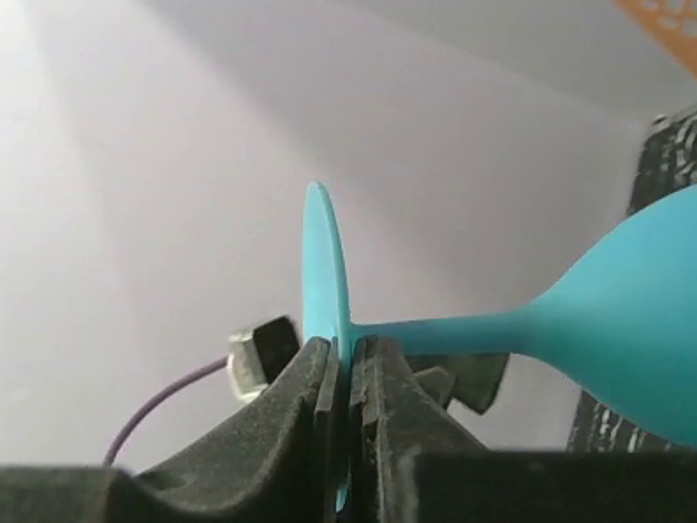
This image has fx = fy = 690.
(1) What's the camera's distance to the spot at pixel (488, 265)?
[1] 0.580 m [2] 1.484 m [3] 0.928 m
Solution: [3]
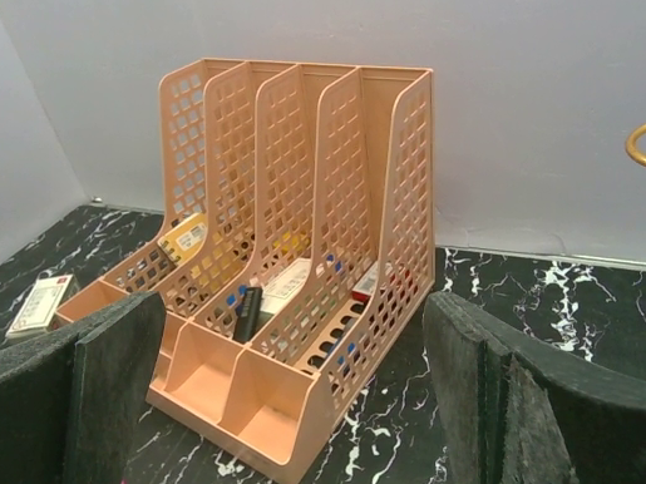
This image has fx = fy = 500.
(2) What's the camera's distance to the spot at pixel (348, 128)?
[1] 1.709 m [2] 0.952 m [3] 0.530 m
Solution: [3]
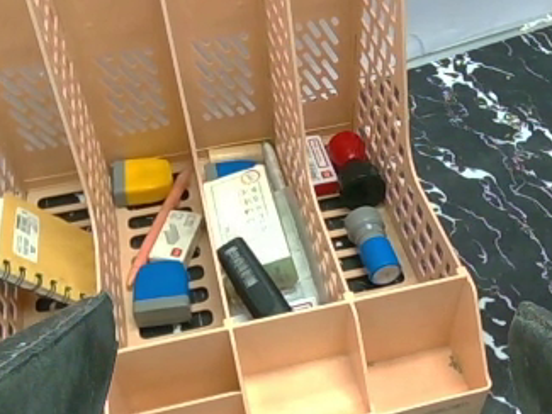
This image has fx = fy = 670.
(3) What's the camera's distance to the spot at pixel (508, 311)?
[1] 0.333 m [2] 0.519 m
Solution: [2]
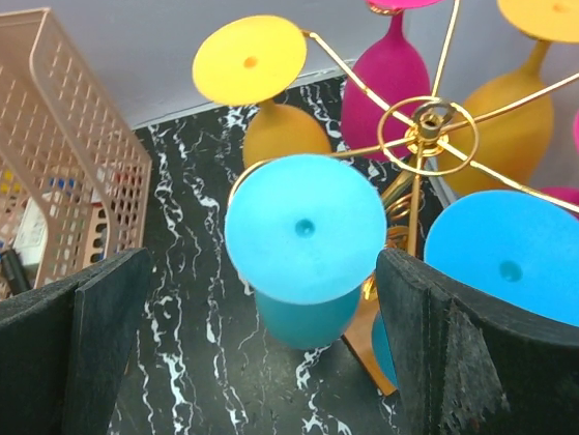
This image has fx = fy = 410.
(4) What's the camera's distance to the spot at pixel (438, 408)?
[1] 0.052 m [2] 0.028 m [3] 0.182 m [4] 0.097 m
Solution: [4]
